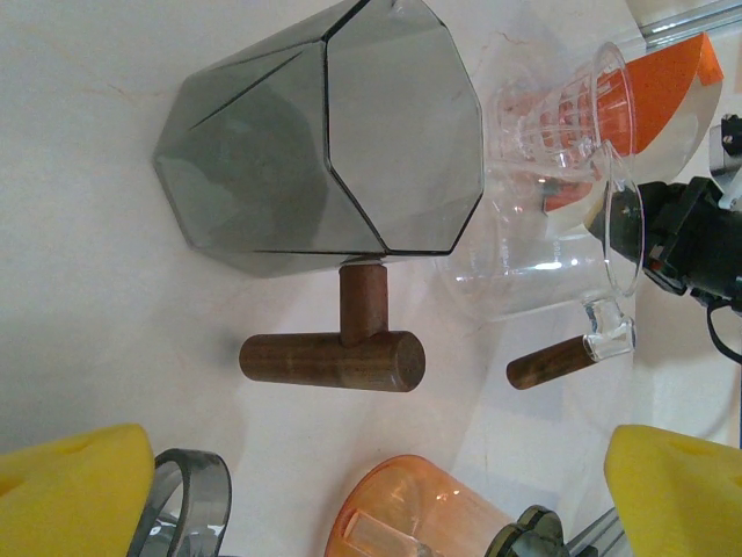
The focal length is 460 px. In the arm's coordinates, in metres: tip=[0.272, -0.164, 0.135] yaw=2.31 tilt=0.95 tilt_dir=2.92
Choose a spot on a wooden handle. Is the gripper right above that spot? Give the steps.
Wooden handle: pixel (364, 360)
Going straight down, the gripper lands at: (145, 379)
Error right in the picture ≈ 0.036 m
Error up in the picture ≈ 0.011 m
Picture right, in the arm's axes = (cos(yaw), sin(yaw)) = (cos(2.31), sin(2.31)) = (-0.674, 0.739)
Picture up, in the arm's axes = (-sin(yaw), cos(yaw)) = (-0.739, -0.674)
Move = error right × picture right + error up × picture up = 0.036 × (-0.674, 0.739) + 0.011 × (-0.739, -0.674) = (-0.032, 0.019) m
Goal = tip + move = (0.272, -0.164) + (-0.032, 0.019) = (0.240, -0.145) m
Distance to move = √((-0.032)² + 0.019²) = 0.037 m
Lined up (within 0.02 m)? 0.037 ≥ 0.02, so no
